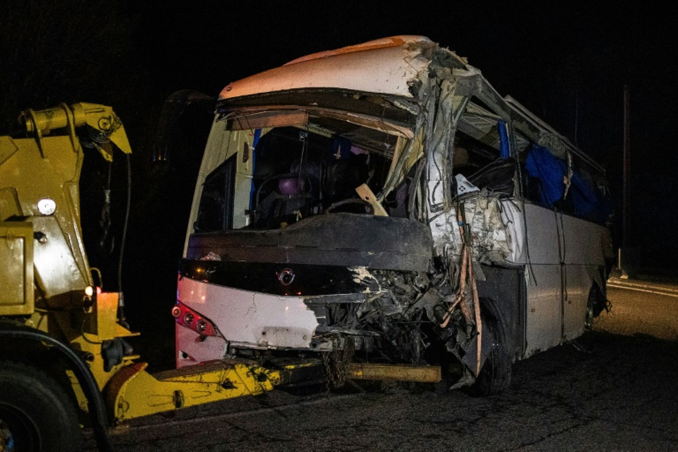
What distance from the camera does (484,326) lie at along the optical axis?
20.0 ft

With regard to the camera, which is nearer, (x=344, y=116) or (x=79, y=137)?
(x=79, y=137)

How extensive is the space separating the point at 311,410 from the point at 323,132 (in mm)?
2969

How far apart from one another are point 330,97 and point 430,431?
3.02 meters

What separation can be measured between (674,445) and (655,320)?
823 centimetres

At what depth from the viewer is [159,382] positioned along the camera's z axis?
4246mm

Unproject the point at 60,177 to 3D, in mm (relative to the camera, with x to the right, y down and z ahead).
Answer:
(-1730, -303, 3975)

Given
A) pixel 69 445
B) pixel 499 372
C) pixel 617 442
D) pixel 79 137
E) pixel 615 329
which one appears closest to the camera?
pixel 69 445

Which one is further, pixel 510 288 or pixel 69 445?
pixel 510 288

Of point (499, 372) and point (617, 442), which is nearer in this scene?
point (617, 442)

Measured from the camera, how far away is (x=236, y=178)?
6.71 meters

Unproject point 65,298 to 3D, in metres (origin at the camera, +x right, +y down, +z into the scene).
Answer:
(-1.68, 0.44, 3.93)

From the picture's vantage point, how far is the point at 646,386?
700 centimetres

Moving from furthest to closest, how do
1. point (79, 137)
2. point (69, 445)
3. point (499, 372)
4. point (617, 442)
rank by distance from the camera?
point (499, 372) > point (617, 442) > point (79, 137) > point (69, 445)

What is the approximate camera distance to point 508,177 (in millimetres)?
6625

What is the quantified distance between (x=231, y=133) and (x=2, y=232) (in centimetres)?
341

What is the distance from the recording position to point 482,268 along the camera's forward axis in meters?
6.41

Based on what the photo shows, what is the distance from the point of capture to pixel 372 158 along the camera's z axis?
7219 mm

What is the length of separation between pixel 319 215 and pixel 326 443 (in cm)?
187

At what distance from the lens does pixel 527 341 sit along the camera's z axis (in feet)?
23.6

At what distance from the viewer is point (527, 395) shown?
261 inches

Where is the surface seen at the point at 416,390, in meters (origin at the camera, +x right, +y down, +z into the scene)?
(0.80, 1.71, 6.64)

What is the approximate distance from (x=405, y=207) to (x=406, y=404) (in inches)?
76.0
